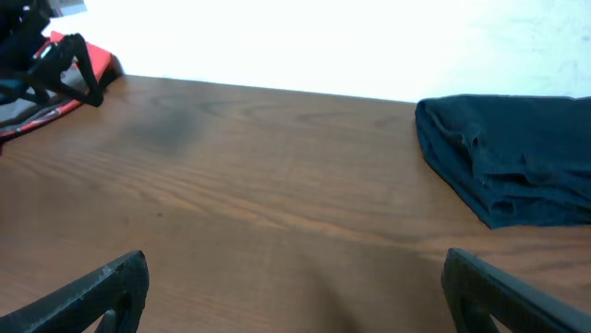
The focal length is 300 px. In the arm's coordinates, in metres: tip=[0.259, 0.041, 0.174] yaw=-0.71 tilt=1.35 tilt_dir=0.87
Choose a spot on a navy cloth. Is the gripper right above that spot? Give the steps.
Navy cloth: at (505, 143)
Spot straight below the gripper: below the image
Error right in the image: about 0.275 m
Error up in the image: about 0.278 m
Image right, in the arm's axes = (cos(yaw), sin(yaw)) = (cos(-0.71), sin(-0.71)) = (0.758, -0.652)
Image up, in the arm's axes = (-sin(yaw), cos(yaw)) = (0.652, 0.758)
Move = error right * image right + error up * image up = 0.275 * (0.758, -0.652) + 0.278 * (0.652, 0.758) = (0.390, 0.031) m
New position = tip + move = (0.259, 0.041) + (0.390, 0.031) = (0.649, 0.072) m
Distance to move = sqrt(0.390^2 + 0.031^2) = 0.391 m
Lined up (within 0.02 m)? 0.391 >= 0.02, so no
